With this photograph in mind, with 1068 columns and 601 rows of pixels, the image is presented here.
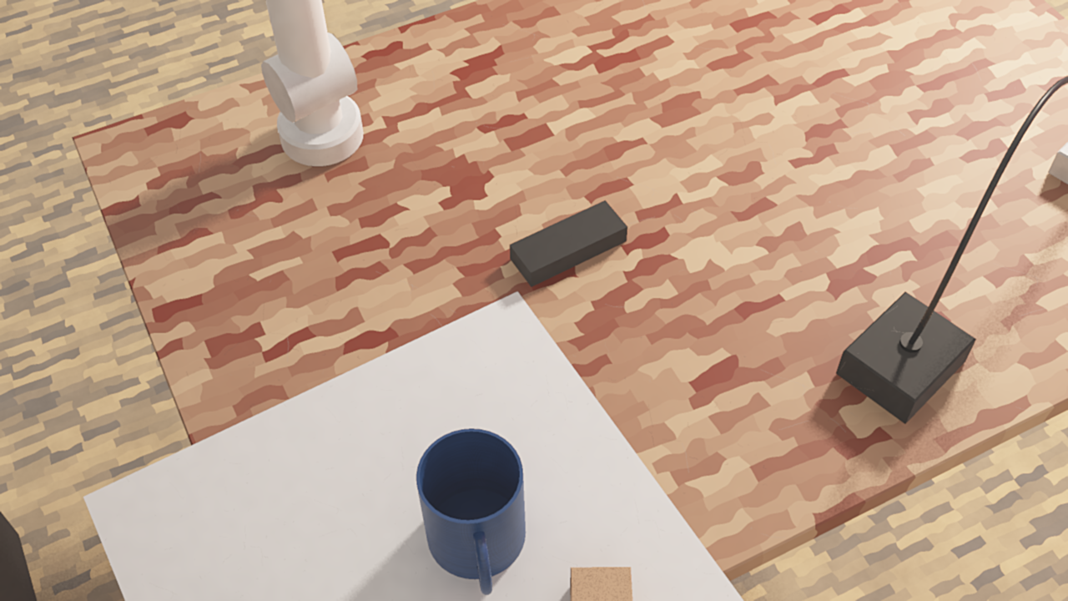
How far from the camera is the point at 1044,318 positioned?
1.244 metres

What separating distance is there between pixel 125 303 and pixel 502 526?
1415mm

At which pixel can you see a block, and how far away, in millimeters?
(568, 243), 1280 millimeters

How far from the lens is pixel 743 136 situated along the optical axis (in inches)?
55.32

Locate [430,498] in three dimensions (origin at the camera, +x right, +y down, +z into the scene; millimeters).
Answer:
(-93, 177, 1085)

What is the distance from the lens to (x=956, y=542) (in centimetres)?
191.6

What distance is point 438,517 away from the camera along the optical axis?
1001mm

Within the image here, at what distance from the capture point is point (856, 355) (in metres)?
1.168

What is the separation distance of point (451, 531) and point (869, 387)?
0.441m

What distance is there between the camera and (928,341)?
117.6cm

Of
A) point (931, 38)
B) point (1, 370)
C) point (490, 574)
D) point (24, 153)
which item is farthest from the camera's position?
point (24, 153)

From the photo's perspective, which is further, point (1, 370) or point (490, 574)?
point (1, 370)

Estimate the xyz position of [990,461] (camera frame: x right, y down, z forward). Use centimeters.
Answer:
(75.4, 26.5, 200.2)

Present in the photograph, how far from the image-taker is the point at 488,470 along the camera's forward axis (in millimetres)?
1097

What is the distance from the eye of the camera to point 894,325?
118.8 centimetres

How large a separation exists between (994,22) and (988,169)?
25.7cm

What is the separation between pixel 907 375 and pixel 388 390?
502mm

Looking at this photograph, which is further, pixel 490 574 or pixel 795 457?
pixel 795 457
